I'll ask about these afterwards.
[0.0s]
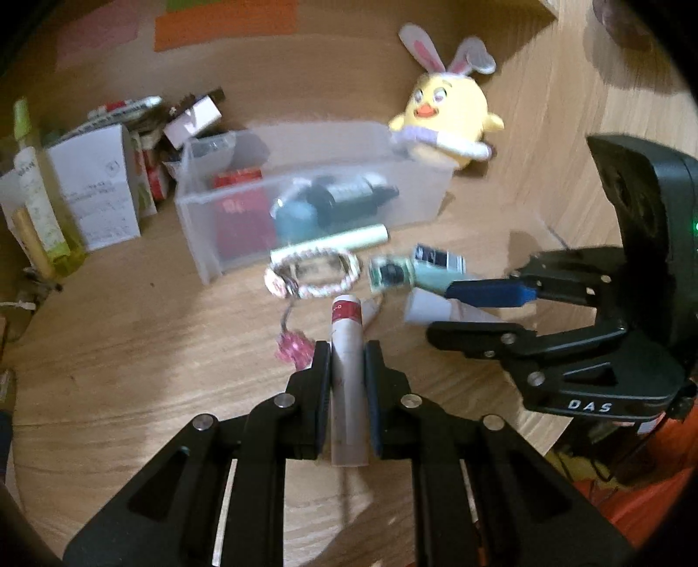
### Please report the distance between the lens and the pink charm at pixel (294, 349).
Approximately 164 mm.

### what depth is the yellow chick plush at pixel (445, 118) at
It's 330 mm away.

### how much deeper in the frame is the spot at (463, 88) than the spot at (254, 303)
Roughly 118 mm.

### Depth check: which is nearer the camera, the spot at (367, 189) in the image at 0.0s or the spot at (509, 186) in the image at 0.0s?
The spot at (367, 189) in the image at 0.0s, it seems.

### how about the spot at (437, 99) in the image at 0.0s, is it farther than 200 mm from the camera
Yep

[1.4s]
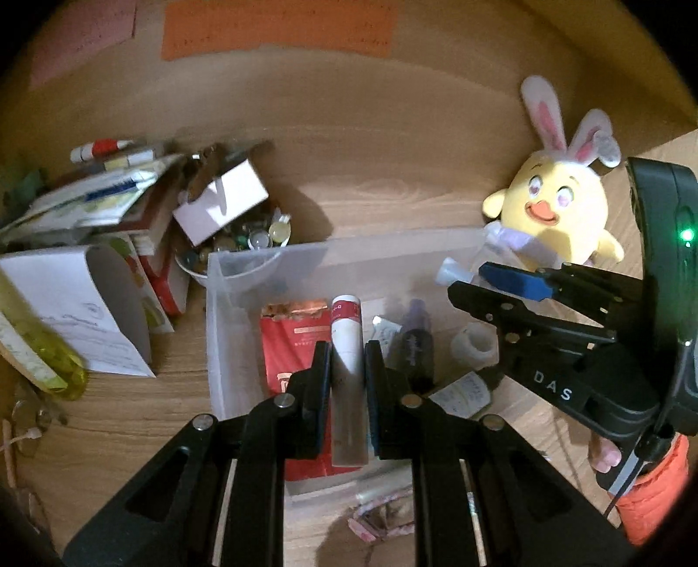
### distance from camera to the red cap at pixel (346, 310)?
Depth: 133 mm.

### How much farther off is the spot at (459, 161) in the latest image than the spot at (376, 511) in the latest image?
172 mm, approximately.

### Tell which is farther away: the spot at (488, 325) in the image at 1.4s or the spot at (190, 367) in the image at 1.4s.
That would be the spot at (488, 325) in the image at 1.4s.

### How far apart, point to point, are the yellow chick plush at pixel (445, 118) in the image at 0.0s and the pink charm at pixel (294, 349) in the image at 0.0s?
~378 mm

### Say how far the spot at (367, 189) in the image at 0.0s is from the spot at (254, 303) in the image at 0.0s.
Just about 130 mm.

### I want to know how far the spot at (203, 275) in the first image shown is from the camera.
About 191 mm from the camera.

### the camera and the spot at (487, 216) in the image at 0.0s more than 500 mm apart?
Nope

